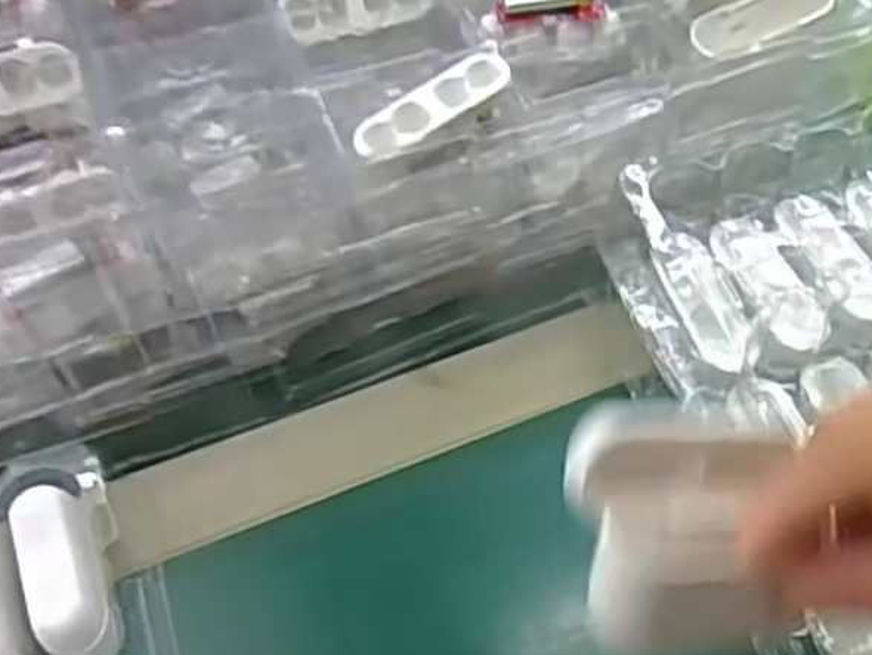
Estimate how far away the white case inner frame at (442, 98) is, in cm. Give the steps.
Edge pixels: (358, 155), (506, 61)
True span: about 6.4 cm
Apparent span = sqrt((506 - 358)^2 + (155 - 61)^2) = 175 px
Focal length: about 1010 px
Depth = focal length * true span / apparent span = 1010 * 6.4 / 175 = 36.9 cm
